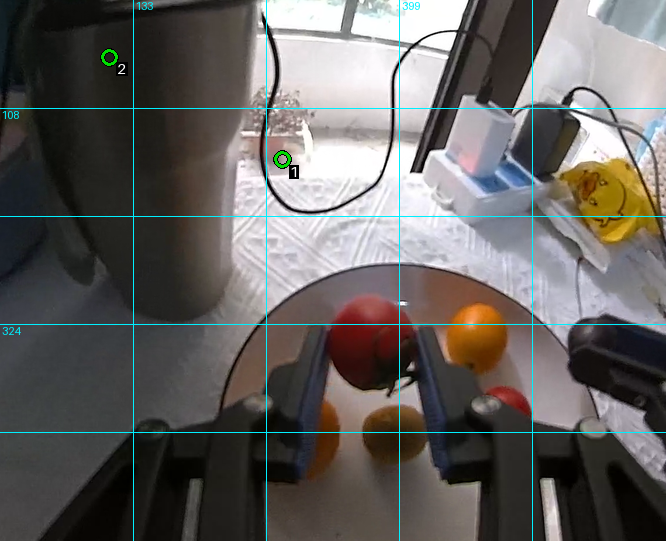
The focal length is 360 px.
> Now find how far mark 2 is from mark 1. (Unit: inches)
57.0 inches
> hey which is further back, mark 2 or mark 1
mark 1
